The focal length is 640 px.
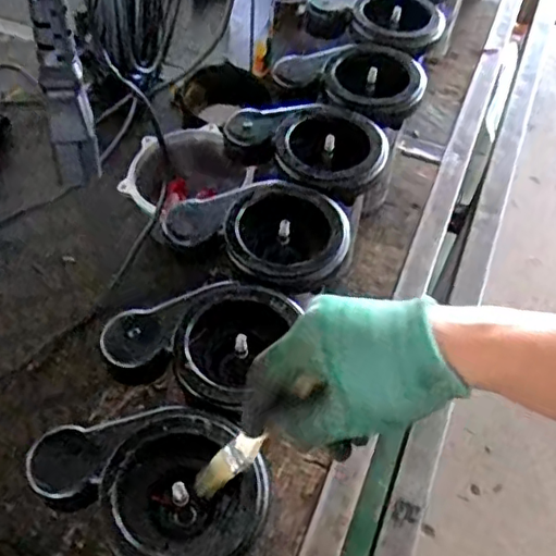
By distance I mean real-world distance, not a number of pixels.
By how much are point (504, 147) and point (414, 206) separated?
0.552 feet

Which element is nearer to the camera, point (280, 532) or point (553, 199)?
point (280, 532)

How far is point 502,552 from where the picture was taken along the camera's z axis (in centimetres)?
137.6

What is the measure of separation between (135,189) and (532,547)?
1.193 m

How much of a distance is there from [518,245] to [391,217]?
976 mm

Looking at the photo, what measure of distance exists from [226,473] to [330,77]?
0.454 meters

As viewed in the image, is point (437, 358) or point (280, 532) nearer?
point (437, 358)

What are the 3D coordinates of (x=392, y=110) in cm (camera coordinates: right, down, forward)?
(12.3, -18.0, 69.0)

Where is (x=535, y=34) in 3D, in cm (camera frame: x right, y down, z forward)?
(46.4, -43.8, 116.5)

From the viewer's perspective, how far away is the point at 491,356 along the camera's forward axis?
35.3 centimetres

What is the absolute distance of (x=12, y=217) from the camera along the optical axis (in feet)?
2.603

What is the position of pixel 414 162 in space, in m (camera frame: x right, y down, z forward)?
(0.190, -0.161, 0.898)

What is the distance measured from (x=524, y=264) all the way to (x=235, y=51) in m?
1.008

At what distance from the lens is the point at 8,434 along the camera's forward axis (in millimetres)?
644

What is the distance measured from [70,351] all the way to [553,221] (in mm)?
1536

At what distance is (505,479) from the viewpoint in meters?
1.428

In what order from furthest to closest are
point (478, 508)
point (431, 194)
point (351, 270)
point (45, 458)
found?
point (478, 508) → point (431, 194) → point (351, 270) → point (45, 458)

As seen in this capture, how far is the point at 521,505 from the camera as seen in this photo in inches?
55.87

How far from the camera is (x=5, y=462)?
2.060 feet

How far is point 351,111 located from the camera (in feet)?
2.175

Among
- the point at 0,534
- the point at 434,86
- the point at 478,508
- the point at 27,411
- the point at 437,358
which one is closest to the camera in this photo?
the point at 437,358

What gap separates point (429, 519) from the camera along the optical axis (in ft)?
4.523

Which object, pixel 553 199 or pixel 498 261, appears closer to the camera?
pixel 498 261
